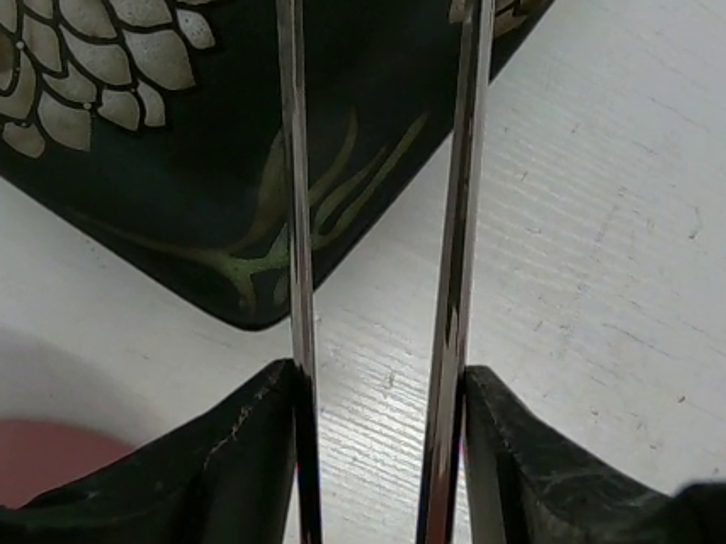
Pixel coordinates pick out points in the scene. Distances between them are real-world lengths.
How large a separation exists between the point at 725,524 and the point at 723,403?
247 millimetres

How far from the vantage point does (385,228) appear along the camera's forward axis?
0.736 feet

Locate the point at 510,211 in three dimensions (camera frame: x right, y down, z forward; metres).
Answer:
(0.050, -0.020, 0.226)

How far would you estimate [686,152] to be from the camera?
8.91 inches

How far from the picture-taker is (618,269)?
0.763 feet

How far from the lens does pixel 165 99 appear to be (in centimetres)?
20.2

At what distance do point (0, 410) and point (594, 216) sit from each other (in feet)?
0.692

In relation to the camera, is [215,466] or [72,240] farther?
[72,240]

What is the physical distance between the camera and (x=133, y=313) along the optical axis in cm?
22.3

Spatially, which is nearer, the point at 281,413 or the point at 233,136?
the point at 281,413

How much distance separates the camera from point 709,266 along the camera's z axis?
0.235 m

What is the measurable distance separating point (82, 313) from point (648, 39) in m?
0.207

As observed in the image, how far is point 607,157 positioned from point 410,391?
0.106 meters

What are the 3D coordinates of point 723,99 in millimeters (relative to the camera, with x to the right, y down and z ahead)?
(124, -59, 224)

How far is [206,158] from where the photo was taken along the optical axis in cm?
20.4

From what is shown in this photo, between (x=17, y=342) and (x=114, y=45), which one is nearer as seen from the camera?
(x=114, y=45)

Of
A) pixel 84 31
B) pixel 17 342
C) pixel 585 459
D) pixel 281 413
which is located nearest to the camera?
pixel 585 459

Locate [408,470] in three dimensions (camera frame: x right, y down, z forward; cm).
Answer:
(1.7, 7.3, 24.2)

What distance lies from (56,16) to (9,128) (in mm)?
35

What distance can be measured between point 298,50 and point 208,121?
0.034m

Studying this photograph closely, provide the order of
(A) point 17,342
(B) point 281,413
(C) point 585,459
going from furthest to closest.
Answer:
(A) point 17,342
(B) point 281,413
(C) point 585,459

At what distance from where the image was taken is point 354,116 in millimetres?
203

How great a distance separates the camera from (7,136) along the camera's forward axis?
0.630 feet
